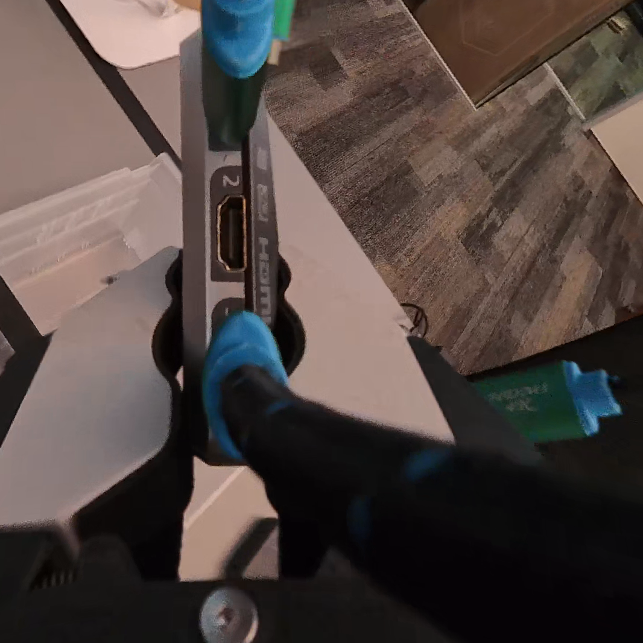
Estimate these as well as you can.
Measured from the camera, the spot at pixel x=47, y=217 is 0.281m away.
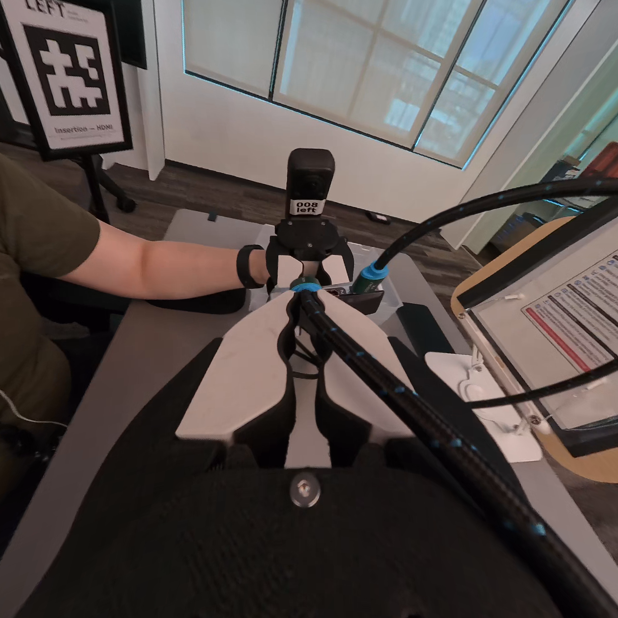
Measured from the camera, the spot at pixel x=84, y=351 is 0.492m away.
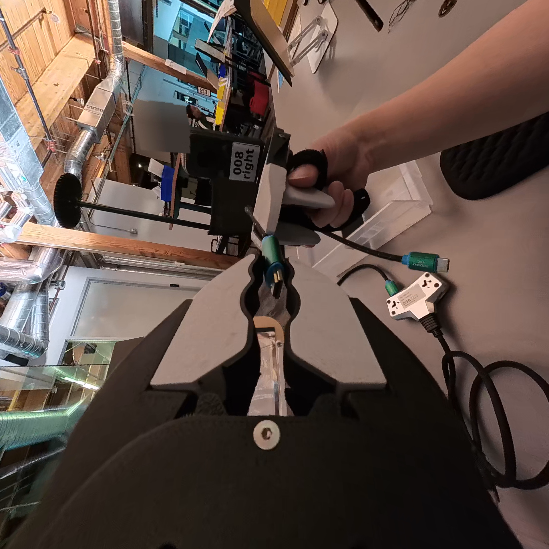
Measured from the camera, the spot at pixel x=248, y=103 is 4.043m away.
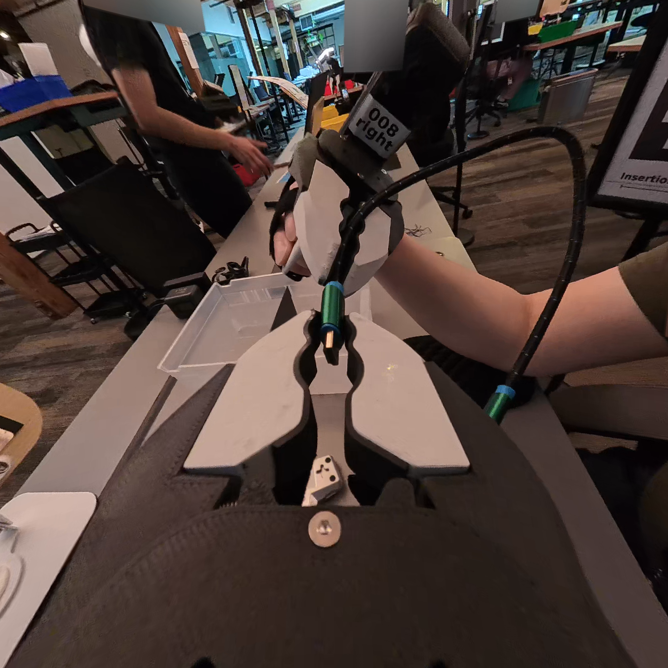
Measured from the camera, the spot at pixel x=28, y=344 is 2.264m away.
